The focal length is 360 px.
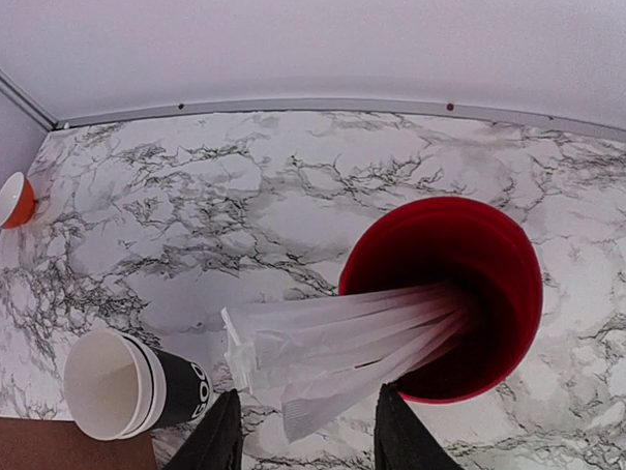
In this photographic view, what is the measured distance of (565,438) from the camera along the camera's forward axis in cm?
22.2

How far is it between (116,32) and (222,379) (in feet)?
1.561

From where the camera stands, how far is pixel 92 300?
0.410 meters

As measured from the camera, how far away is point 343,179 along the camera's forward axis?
1.250 ft

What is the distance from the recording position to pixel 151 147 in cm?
49.2

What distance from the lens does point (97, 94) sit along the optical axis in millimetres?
554

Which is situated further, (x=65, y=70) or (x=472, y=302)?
(x=65, y=70)

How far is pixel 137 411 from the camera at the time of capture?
20.1 centimetres

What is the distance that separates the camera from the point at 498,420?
24.9 centimetres

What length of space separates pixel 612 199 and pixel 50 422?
570 mm

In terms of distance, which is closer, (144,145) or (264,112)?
(264,112)

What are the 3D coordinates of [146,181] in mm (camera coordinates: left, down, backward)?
(236, -75, -466)

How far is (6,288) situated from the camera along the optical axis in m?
0.484

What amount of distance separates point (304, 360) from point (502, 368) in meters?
0.107

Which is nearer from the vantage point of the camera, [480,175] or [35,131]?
[480,175]

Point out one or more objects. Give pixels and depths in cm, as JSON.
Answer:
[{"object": "white wrapped utensils", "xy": [333, 350], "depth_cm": 13.7}, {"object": "black cup", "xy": [173, 389], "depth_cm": 25.0}, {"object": "red cup", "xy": [437, 235], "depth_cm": 21.1}]

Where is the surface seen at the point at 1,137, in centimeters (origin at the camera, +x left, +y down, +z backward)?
(69.7, -21.5, -56.3)

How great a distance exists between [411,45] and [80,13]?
0.453 meters
